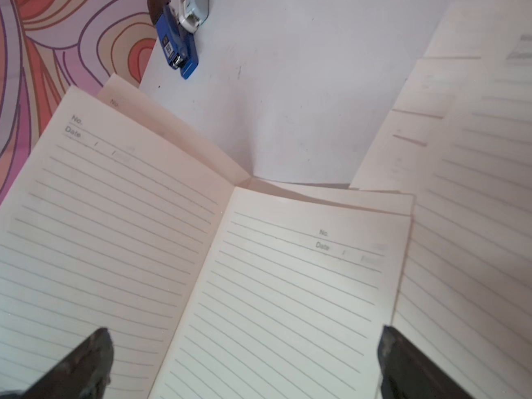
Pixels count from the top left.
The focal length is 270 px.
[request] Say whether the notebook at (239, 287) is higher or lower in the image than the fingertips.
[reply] higher
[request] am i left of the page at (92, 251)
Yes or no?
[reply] no
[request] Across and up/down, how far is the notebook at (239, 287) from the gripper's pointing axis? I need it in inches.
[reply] left by 0.3 in / down by 3.3 in
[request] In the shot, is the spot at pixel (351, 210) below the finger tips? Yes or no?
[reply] no
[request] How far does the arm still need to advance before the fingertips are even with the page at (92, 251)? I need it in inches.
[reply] 3.7 in
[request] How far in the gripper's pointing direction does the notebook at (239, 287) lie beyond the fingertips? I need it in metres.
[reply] 0.107 m
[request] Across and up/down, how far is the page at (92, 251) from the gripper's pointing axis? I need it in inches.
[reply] left by 4.5 in / down by 1.6 in
